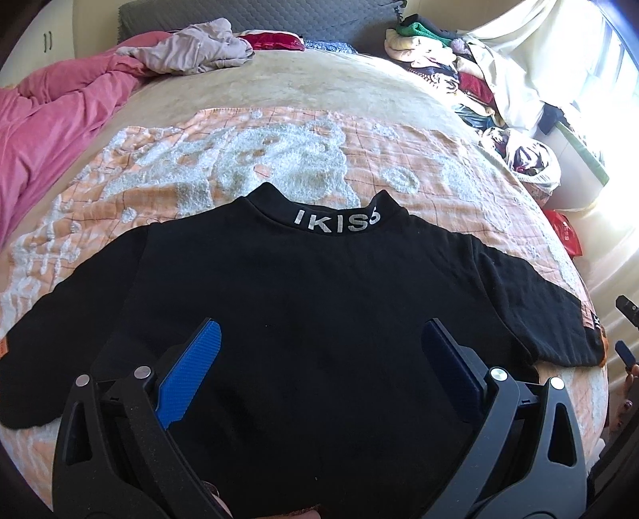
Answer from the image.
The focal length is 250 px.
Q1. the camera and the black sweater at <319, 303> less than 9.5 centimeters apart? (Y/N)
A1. N.

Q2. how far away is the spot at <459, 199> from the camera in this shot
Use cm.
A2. Approximately 33 centimeters.

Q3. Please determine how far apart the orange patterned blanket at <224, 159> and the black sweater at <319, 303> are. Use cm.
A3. Approximately 24 centimeters.

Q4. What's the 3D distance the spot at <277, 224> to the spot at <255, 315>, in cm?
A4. It's about 9 centimeters.

